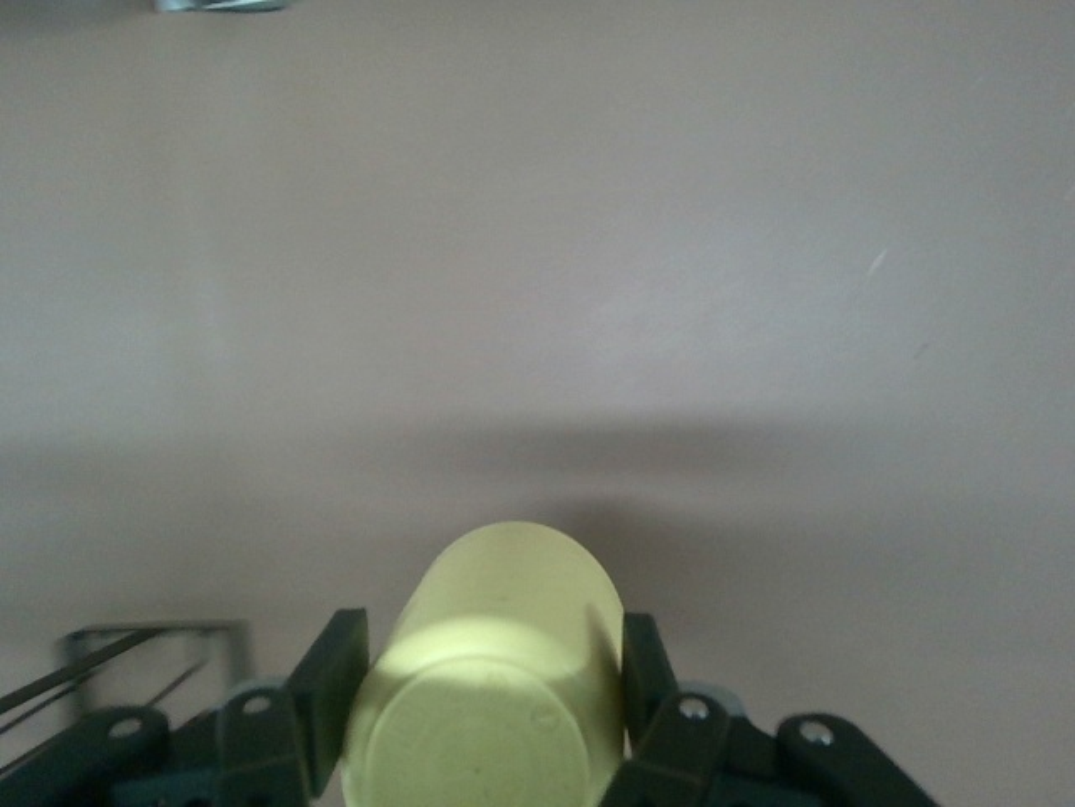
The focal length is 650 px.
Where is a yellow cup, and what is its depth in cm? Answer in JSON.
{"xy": [487, 705], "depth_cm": 12.2}
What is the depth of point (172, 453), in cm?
41.6
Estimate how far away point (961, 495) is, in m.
0.323
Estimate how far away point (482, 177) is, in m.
0.365
